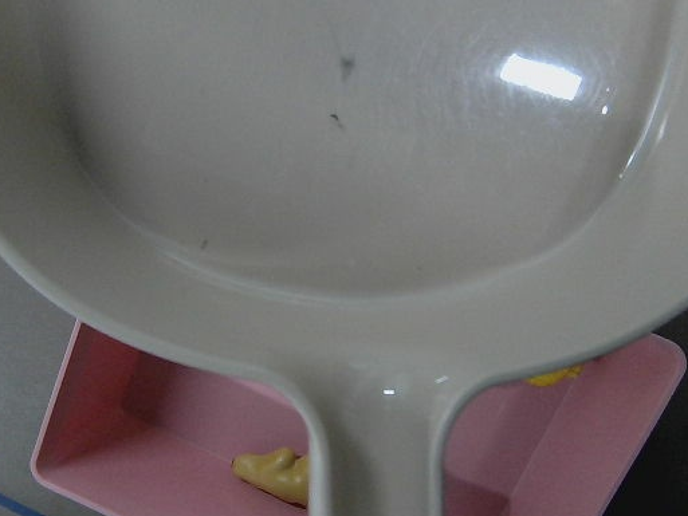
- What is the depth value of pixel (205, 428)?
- 47.1cm
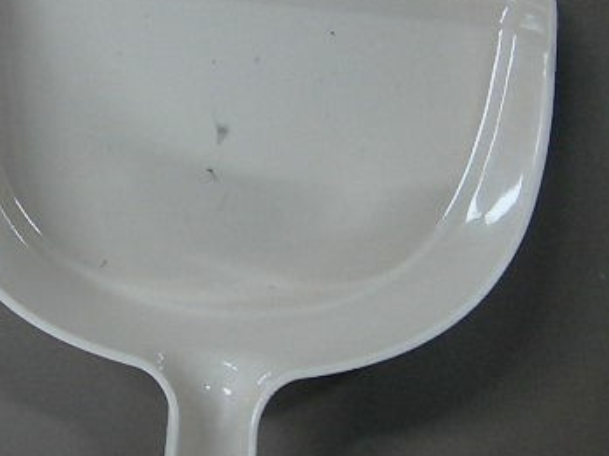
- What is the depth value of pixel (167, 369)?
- 29.0cm
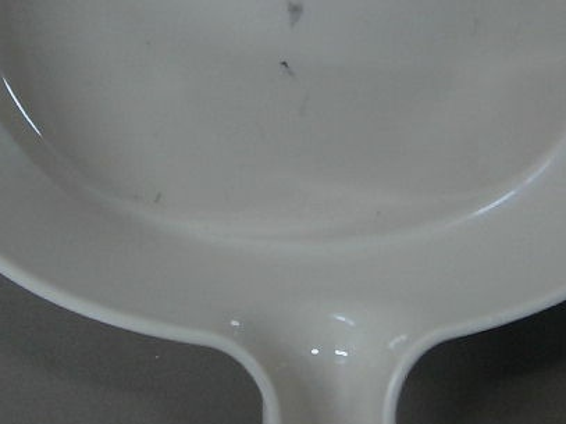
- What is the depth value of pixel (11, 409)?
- 20.3cm
